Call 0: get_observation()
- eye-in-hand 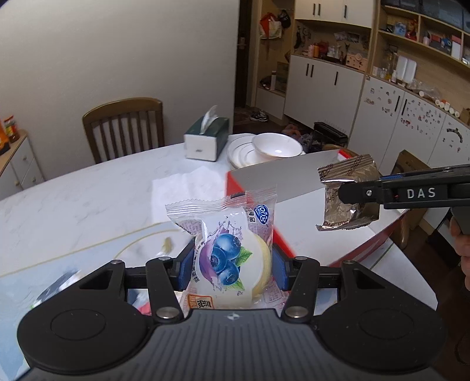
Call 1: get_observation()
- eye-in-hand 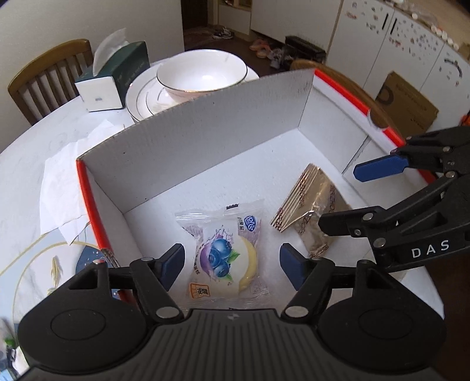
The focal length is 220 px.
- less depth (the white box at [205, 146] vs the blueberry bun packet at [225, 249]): blueberry bun packet
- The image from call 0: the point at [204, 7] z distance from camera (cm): 86.5
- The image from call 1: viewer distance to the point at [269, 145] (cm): 29.4
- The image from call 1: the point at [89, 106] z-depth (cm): 32.0
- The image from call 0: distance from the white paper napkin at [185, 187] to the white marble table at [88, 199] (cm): 23.7
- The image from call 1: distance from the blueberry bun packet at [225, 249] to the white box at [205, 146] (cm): 11.6
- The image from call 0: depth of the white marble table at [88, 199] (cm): 43.6
